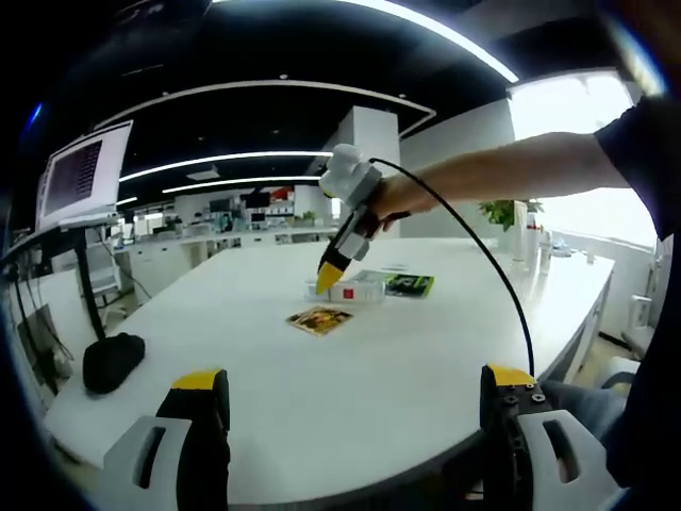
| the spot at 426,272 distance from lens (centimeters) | 51 |
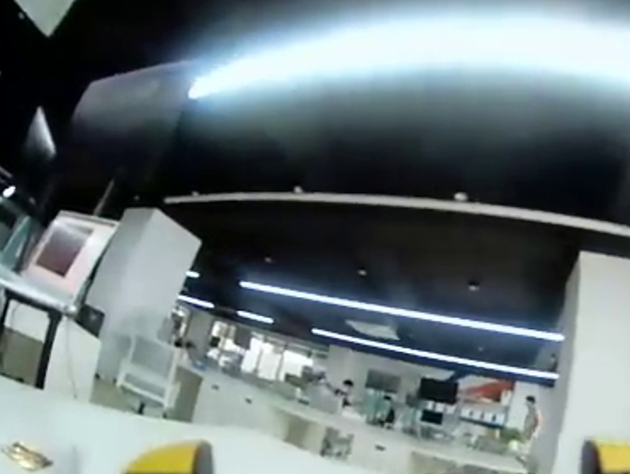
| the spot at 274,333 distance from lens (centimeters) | 512 |
